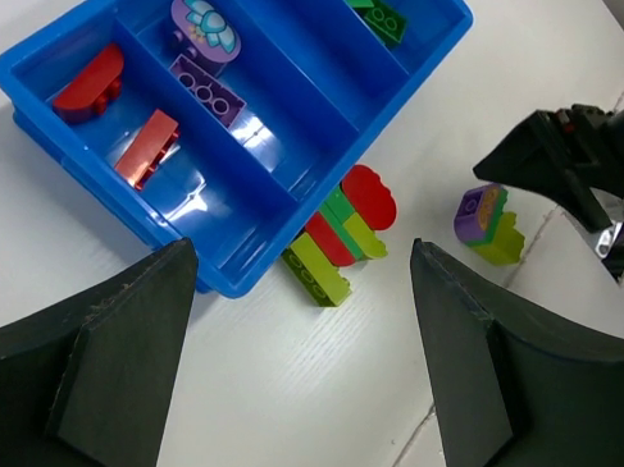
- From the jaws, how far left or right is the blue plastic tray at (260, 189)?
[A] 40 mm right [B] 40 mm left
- [B]
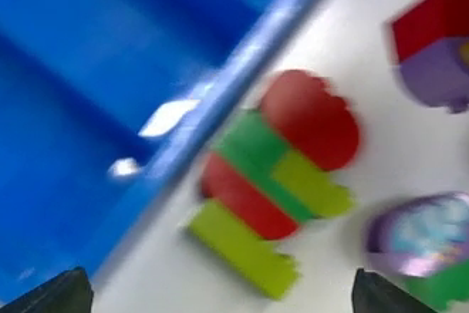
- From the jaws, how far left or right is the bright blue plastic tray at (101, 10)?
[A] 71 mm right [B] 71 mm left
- [B]
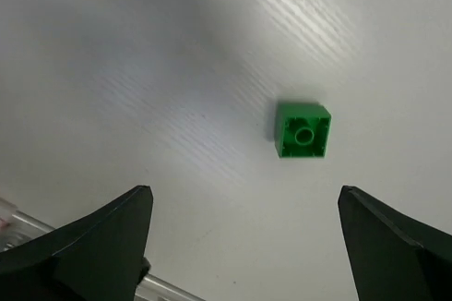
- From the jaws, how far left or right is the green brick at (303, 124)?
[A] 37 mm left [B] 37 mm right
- [B]
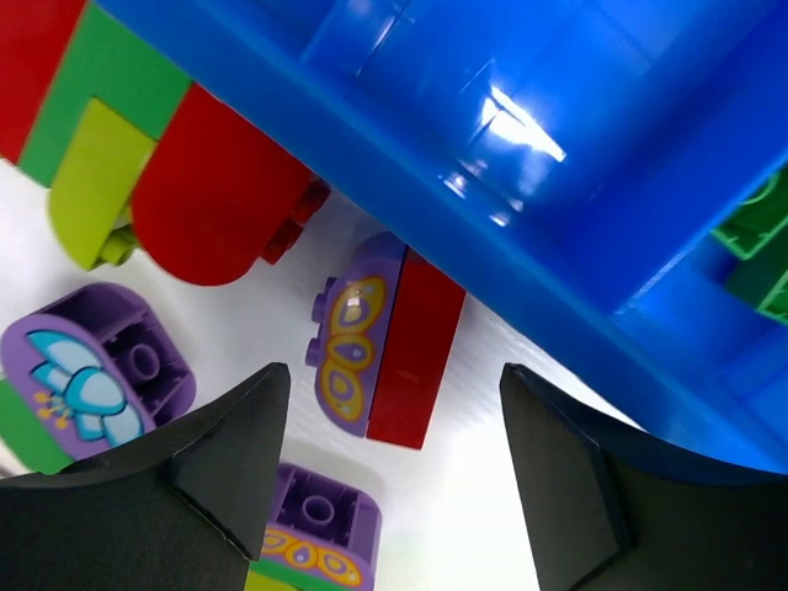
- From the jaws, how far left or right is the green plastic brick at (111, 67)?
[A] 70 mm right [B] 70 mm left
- [B]
